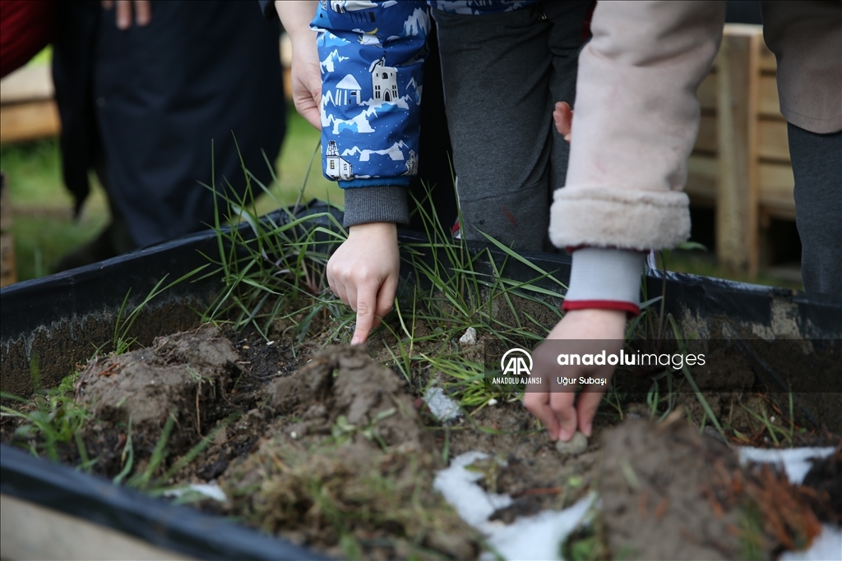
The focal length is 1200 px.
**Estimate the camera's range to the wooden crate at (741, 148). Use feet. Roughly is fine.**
The camera is separated from the wooden crate at (741, 148) by 7 ft.

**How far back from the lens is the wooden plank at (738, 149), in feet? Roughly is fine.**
Along the camera's viewing axis, the wooden plank at (738, 149) is 7 ft out.

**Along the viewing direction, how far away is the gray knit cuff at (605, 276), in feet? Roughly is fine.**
The gray knit cuff at (605, 276) has a depth from the camera of 4 ft.

